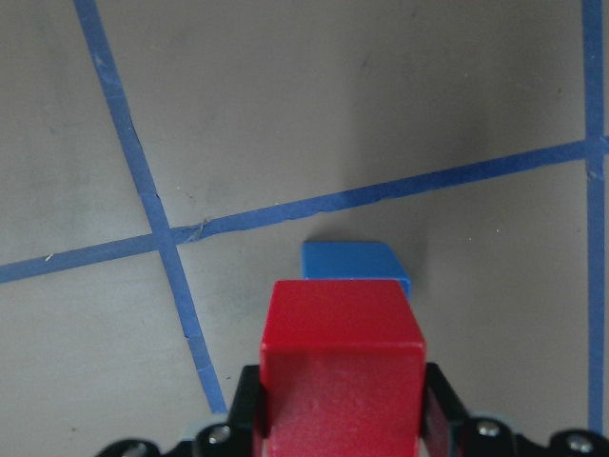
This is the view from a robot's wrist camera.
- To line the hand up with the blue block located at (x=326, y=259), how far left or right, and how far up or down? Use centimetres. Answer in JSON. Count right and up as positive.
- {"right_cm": 0, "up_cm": 4}
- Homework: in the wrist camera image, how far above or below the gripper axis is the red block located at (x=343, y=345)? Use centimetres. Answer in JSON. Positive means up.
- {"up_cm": 3}
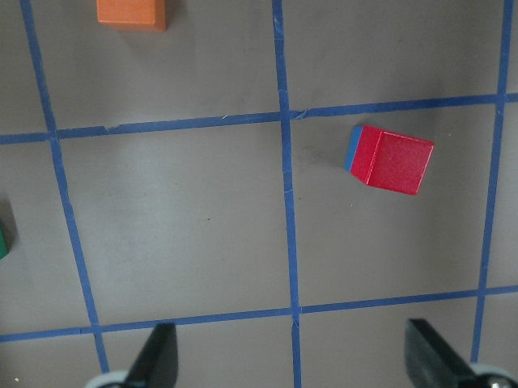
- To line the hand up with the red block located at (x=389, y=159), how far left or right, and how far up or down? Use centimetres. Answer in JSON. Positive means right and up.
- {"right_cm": 10, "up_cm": 7}
